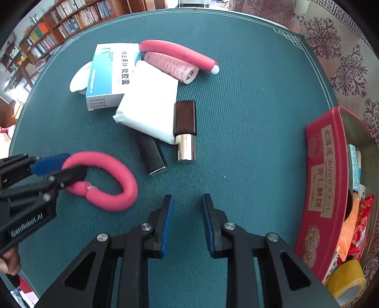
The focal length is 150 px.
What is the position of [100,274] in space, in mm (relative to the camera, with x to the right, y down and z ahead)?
(-38, 50, 42)

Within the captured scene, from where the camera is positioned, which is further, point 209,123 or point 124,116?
point 209,123

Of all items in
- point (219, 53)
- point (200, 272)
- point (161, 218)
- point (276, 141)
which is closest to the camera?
point (161, 218)

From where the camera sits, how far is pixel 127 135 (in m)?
0.132

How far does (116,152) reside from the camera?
12.9cm

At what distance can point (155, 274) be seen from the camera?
0.112 meters

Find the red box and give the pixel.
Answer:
(322, 185)

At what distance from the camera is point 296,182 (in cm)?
13.1

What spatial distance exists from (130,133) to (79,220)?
0.367ft

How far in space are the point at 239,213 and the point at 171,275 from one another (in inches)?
3.67

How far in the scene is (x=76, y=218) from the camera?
119 millimetres

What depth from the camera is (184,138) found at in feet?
0.387

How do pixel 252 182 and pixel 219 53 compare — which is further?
pixel 219 53

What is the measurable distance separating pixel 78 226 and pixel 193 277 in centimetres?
13.4

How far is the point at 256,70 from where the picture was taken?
16.3cm

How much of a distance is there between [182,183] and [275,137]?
0.116 m

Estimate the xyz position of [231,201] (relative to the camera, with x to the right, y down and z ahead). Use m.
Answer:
(0.042, 0.036, 0.130)

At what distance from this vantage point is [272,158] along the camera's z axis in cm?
13.8

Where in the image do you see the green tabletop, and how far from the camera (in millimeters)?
(248, 78), 157 millimeters
